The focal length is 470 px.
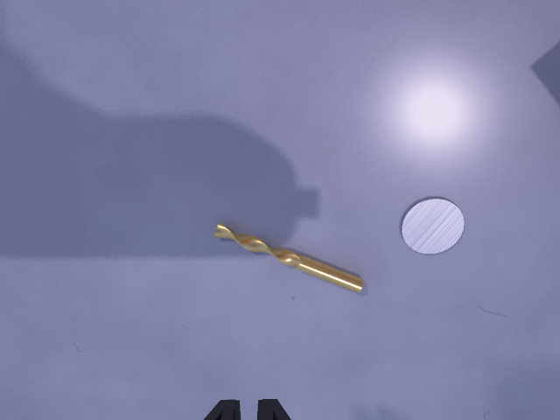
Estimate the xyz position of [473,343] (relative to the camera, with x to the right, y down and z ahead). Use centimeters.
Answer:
(8.9, 6.1, 21.6)

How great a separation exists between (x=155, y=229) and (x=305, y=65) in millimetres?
90

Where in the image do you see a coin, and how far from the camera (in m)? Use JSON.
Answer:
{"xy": [432, 225], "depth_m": 0.189}

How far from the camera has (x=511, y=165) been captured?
7.11 inches

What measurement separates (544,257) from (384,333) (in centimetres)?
7.5

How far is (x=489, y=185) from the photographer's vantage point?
18.4cm

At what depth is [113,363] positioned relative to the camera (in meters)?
0.23

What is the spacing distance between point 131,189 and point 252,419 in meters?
0.13

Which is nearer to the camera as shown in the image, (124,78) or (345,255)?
(124,78)

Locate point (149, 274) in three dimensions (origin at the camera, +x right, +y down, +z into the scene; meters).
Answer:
(-0.057, 0.028, 0.204)

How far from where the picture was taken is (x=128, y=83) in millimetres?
170

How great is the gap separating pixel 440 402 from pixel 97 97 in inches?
8.21

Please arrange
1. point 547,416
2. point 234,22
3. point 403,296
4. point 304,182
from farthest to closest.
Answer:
point 547,416, point 403,296, point 304,182, point 234,22

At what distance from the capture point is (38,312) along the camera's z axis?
21.3cm

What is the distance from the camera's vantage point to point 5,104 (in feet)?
0.57

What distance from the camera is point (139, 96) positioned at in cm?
17.2

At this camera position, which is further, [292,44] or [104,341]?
[104,341]

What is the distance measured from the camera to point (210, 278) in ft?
0.67
